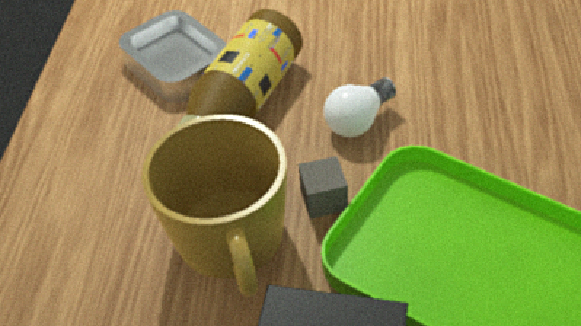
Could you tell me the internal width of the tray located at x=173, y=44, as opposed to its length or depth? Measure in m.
0.047 m

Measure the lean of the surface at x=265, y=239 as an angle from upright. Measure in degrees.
7 degrees

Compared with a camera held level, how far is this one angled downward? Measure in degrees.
49 degrees

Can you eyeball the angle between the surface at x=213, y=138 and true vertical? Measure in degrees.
4 degrees

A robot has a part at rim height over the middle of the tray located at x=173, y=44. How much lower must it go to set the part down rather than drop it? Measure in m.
0.013 m

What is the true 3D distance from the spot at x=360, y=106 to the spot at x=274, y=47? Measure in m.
0.082 m

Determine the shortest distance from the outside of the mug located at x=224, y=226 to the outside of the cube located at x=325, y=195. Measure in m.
0.014 m

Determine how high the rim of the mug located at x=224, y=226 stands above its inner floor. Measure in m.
0.062 m

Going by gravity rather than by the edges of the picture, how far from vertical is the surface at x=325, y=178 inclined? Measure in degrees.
90 degrees

